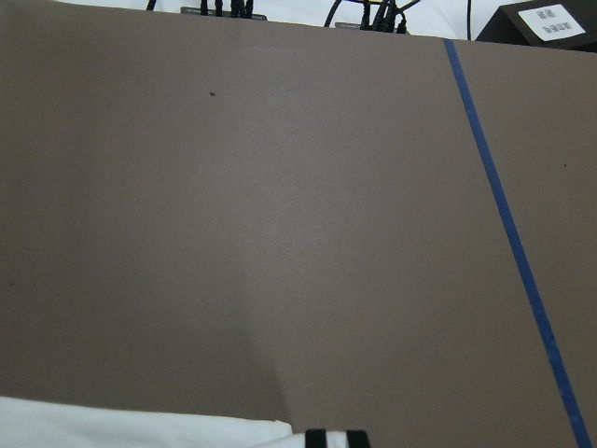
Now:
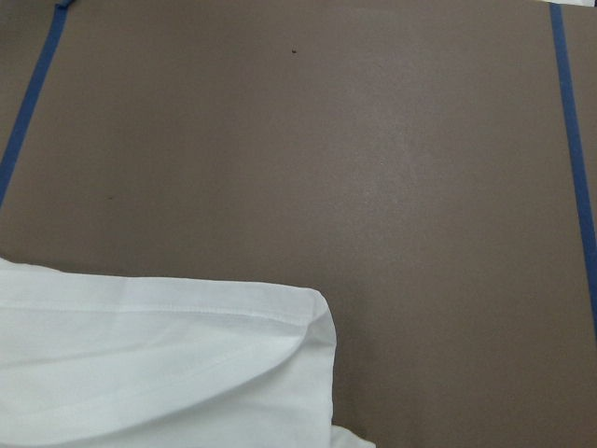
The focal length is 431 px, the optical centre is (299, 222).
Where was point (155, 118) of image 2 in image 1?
[58, 178]
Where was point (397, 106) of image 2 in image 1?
[327, 144]
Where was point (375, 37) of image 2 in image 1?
[293, 76]
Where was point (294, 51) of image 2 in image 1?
[211, 94]
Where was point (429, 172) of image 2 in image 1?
[369, 208]
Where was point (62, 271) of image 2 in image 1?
out of view
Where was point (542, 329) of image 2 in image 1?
[499, 349]
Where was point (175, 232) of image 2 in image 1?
[103, 313]
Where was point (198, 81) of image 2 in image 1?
[106, 132]
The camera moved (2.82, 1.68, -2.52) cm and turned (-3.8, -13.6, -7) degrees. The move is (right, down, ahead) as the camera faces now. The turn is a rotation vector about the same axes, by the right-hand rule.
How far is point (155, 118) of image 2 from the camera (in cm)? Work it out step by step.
In image 1: (58, 178)
Lens distortion: small
Corrected for the turn = (58, 178) rotated by (3.8, 13.6, 7) degrees = (185, 133)
Disparity in x = 185 - 155 = 30 px
Pixels from centre = 185 - 299 = -114 px
Depth = (focal length × move right - pixels from centre × move ahead) / disparity = (431 × 2.82 - (-114) × (-2.52)) / 30 = (1215.42 - 287.28) / 30 = 928.14 / 30 = 30.9 cm
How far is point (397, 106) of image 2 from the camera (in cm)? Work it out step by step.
In image 1: (327, 144)
Lens distortion: small
Corrected for the turn = (327, 144) rotated by (3.8, 13.6, 7) degrees = (446, 120)
Disparity in x = 446 - 397 = 49 px
Pixels from centre = 446 - 299 = 147 px
Depth = (focal length × move right - pixels from centre × move ahead) / disparity = (431 × 2.82 - 147 × (-2.52)) / 49 = (1215.42 - (-370.44)) / 49 = 1585.86 / 49 = 32.4 cm
